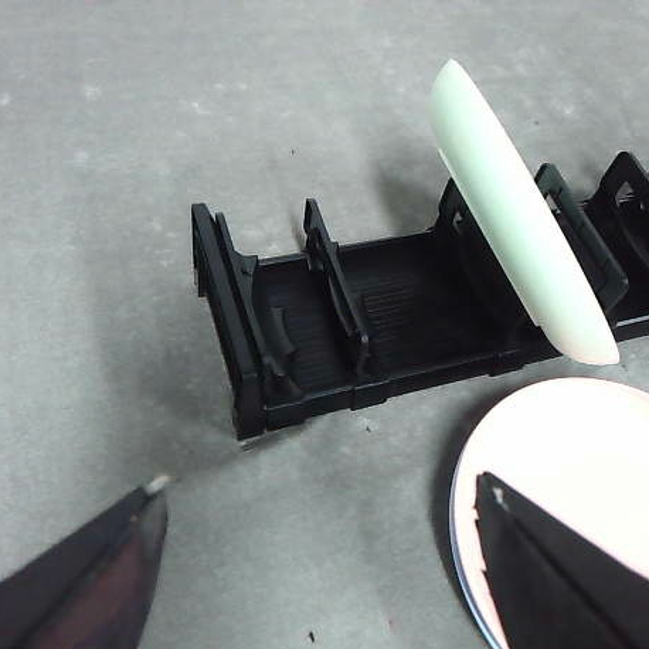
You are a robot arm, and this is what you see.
Query: For alignment with the pink plate at pixel [615, 461], would you move the gripper left or right?
Result: right
